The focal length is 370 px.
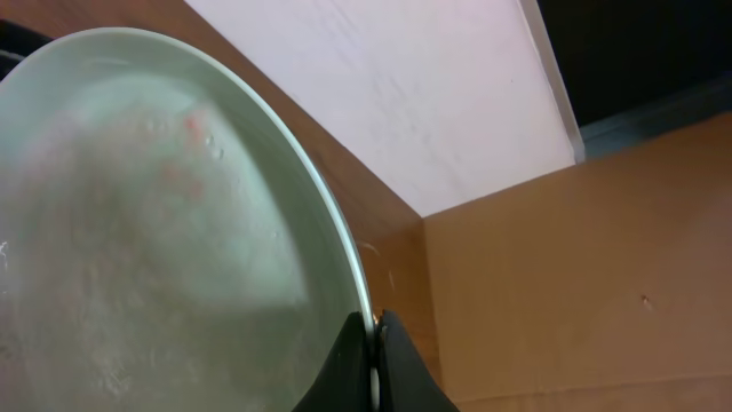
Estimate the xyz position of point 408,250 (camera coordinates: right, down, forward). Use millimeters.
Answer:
(98, 97, 791)

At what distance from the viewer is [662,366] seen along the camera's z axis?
549 millimetres

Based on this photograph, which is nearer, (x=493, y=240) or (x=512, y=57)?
(x=512, y=57)

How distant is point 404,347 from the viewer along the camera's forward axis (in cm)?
7.4

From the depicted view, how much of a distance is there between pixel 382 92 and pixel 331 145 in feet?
0.44

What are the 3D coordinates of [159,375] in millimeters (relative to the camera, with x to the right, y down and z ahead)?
(-70, 59, 127)

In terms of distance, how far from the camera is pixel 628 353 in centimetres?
57.7

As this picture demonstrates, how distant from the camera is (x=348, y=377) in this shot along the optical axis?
64 mm

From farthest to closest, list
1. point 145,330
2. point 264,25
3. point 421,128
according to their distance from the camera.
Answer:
point 421,128
point 264,25
point 145,330

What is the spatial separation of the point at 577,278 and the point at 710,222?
215mm

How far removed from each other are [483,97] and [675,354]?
48.8 centimetres

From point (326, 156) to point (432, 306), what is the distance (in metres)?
0.40

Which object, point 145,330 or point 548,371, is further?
point 548,371

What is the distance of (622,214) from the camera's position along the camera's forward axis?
66.8 cm

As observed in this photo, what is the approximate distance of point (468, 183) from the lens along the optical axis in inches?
32.14

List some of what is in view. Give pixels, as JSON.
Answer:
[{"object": "pale mint-green round plate", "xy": [150, 230]}]

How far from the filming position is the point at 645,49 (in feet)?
1.97

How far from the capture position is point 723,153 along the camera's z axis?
621 millimetres
